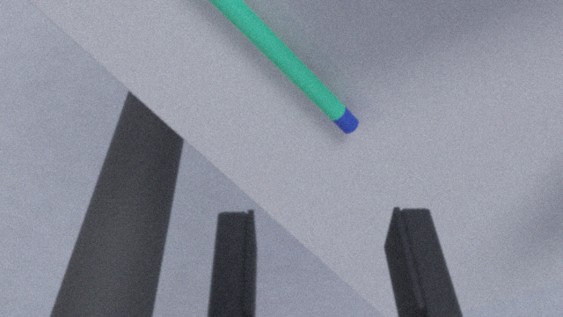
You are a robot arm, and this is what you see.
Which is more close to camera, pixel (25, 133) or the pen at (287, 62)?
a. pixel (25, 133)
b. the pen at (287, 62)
b.
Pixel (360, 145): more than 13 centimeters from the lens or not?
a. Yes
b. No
a.
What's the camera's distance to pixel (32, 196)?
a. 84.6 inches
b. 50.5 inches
b.
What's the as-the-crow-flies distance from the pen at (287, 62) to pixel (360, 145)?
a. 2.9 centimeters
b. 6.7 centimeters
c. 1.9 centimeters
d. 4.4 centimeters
b.
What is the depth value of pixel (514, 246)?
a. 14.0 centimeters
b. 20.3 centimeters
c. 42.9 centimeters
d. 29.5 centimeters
d.
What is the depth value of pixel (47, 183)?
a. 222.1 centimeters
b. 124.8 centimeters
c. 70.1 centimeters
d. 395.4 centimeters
b.
